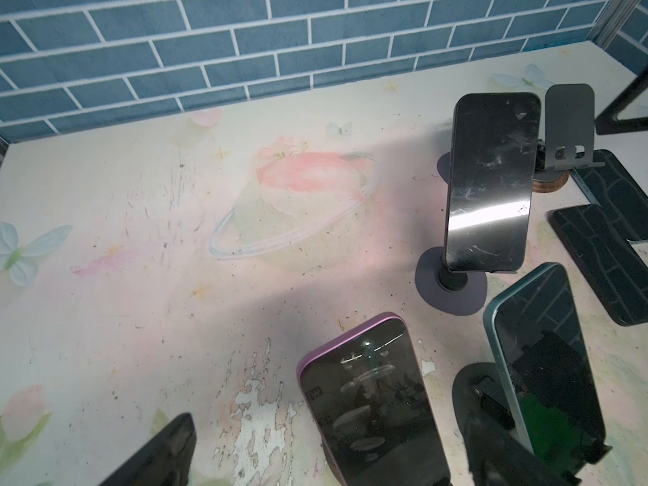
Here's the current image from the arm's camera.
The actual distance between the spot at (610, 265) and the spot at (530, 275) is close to 26 cm.
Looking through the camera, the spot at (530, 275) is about 17 cm away.
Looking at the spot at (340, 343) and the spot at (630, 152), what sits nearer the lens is the spot at (340, 343).
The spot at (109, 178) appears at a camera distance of 43 cm.
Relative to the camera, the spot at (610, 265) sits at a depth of 32 cm.
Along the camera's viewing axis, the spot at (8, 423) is 26 cm out.
